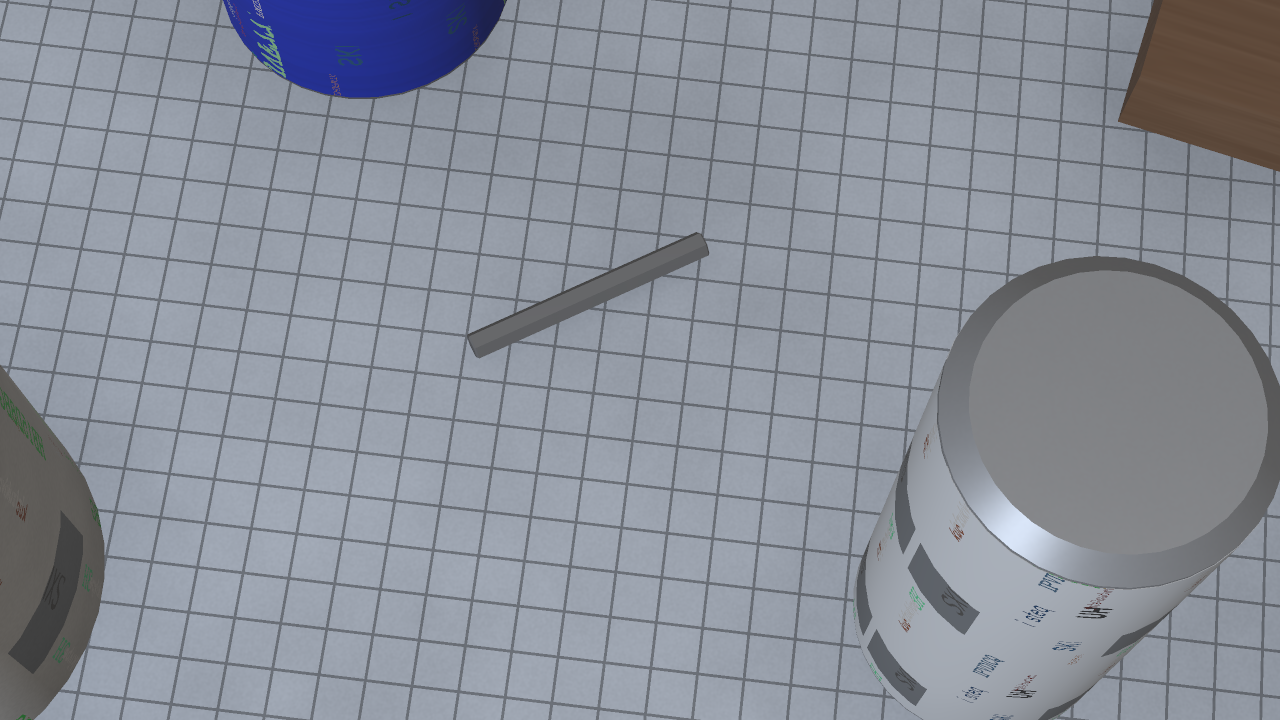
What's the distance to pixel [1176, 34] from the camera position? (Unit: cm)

Approx. 47.9 cm

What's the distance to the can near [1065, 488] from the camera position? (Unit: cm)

Approx. 32.8 cm

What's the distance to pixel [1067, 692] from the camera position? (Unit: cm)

Approx. 40.8 cm

